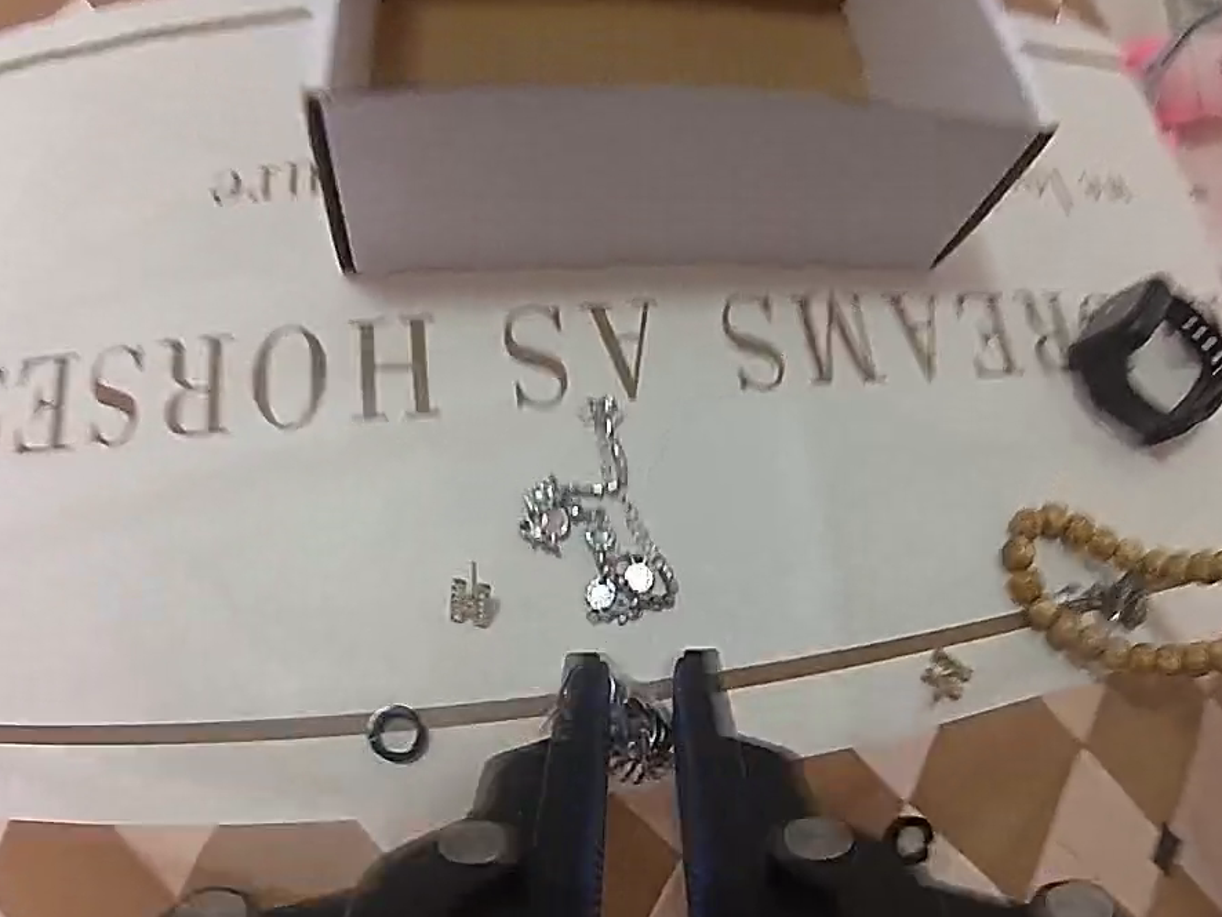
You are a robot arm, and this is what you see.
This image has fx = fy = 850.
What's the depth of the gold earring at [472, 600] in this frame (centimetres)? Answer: The range from the camera to the gold earring at [472, 600] is 19.5cm.
